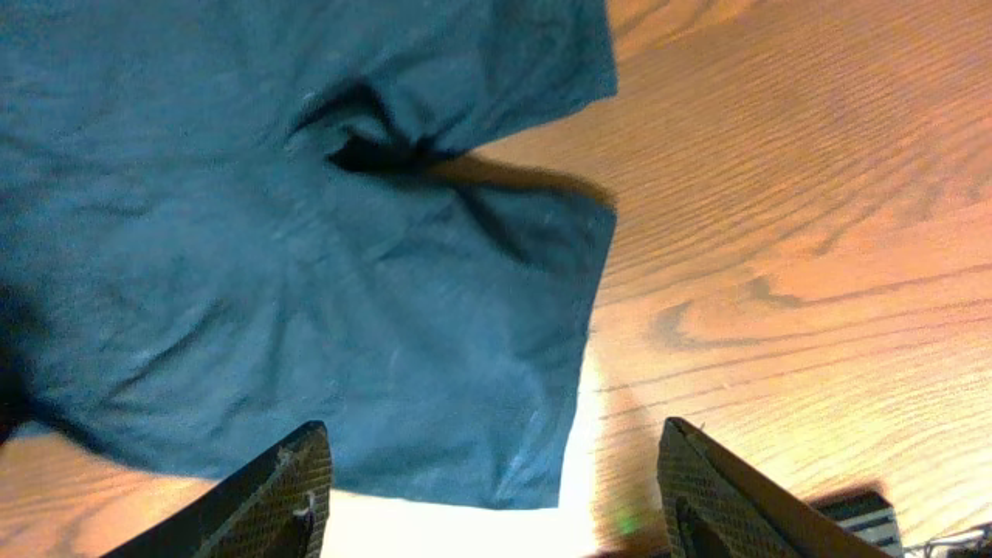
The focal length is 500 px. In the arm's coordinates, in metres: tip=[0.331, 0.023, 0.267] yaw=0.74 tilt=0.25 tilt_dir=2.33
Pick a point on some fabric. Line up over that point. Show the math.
Fabric: at (264, 284)
Where the gripper would land: (495, 257)
Error right in the picture ≈ -0.175 m
Error up in the picture ≈ -0.022 m
Picture right, in the arm's axes = (cos(yaw), sin(yaw)) = (cos(0.74), sin(0.74)) = (0.738, 0.674)
Picture up, in the arm's axes = (-sin(yaw), cos(yaw)) = (-0.674, 0.738)
Move = error right × picture right + error up × picture up = -0.175 × (0.738, 0.674) + (-0.022) × (-0.674, 0.738) = (-0.114, -0.134) m
Goal = tip + move = (0.331, 0.023) + (-0.114, -0.134) = (0.217, -0.111) m
Distance to move = √((-0.114)² + (-0.134)²) = 0.176 m
Lined up already (within 0.02 m)? 0.176 ≥ 0.02, so no
